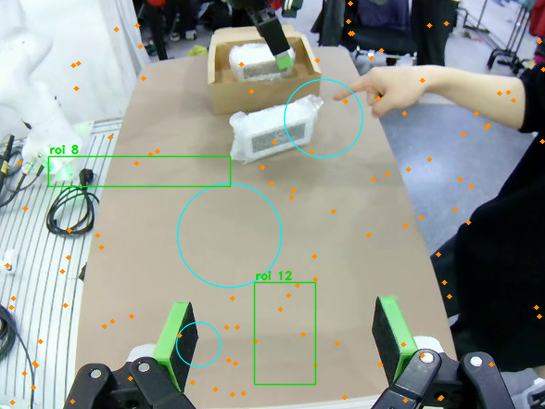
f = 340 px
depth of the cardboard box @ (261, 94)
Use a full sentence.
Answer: From where the picture was taken, the cardboard box @ (261, 94) is about 71.2 centimetres away.
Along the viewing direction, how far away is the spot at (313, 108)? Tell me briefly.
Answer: The spot at (313, 108) sits 62.6 centimetres from the camera.
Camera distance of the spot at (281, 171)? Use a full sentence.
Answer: The camera sees the spot at (281, 171) at a depth of 64.5 centimetres.
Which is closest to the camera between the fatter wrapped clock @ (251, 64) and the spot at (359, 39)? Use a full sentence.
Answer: Comparing the fatter wrapped clock @ (251, 64) and the spot at (359, 39), the smaller distance from the camera belongs to the fatter wrapped clock @ (251, 64).
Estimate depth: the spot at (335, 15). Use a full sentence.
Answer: From the viewpoint of this photo, the spot at (335, 15) is 196.7 centimetres away.
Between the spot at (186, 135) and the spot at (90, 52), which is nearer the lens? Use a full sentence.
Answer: When the spot at (90, 52) and the spot at (186, 135) are compared by distance to the camera, the closer is the spot at (186, 135).
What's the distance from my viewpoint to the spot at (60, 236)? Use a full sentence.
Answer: The camera is separated from the spot at (60, 236) by 72.7 centimetres.
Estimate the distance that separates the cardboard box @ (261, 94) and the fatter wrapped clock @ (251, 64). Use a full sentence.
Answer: The vector from the cardboard box @ (261, 94) to the fatter wrapped clock @ (251, 64) has a length of 9.5 centimetres.
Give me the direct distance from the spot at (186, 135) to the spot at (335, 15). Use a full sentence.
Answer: The spot at (186, 135) and the spot at (335, 15) are 177.3 centimetres apart.
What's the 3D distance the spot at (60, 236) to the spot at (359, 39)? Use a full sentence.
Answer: Taking depth into account, the spot at (60, 236) and the spot at (359, 39) are 198.0 centimetres apart.
